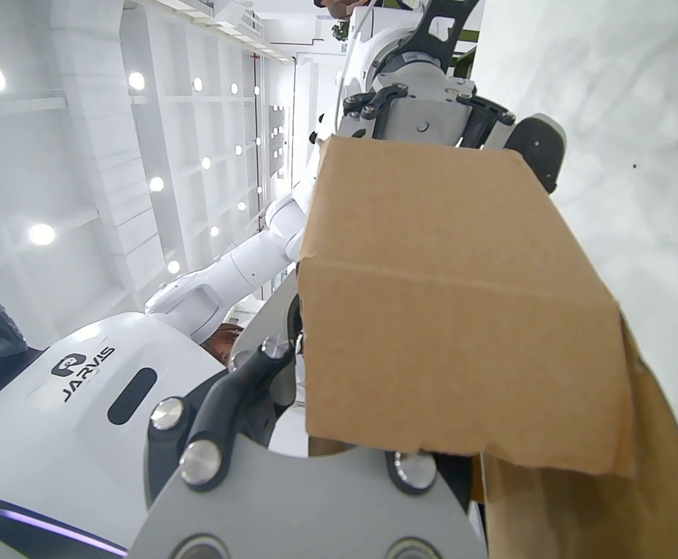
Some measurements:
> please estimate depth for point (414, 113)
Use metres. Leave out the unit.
0.190
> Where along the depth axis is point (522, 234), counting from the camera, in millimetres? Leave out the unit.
70
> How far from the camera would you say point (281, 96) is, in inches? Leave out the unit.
241.6
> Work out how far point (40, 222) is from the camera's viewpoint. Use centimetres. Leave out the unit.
326.2
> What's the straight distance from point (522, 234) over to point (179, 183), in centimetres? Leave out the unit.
562.6
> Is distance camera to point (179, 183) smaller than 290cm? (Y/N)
N.
